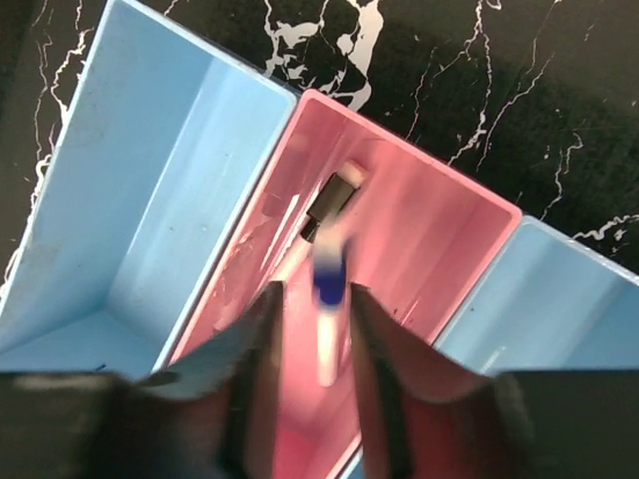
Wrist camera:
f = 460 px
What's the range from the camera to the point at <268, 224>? 7.3 inches
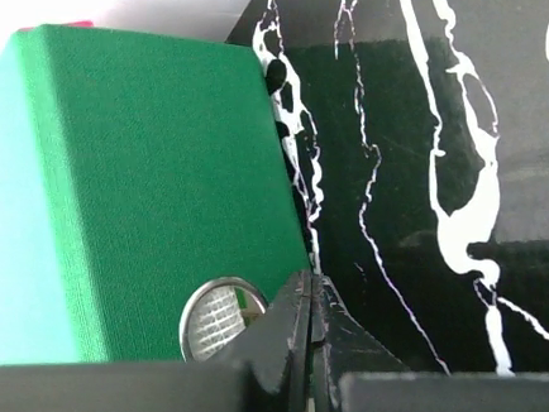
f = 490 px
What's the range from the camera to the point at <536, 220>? 3.5 inches
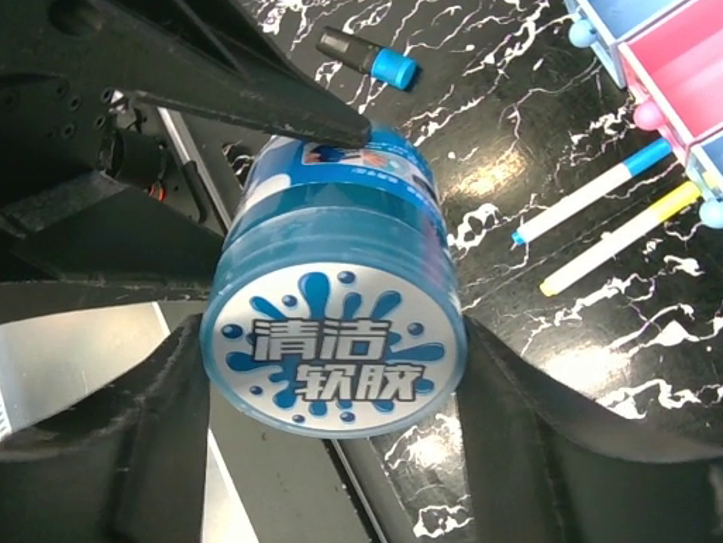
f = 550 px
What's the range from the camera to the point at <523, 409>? 3.4 inches
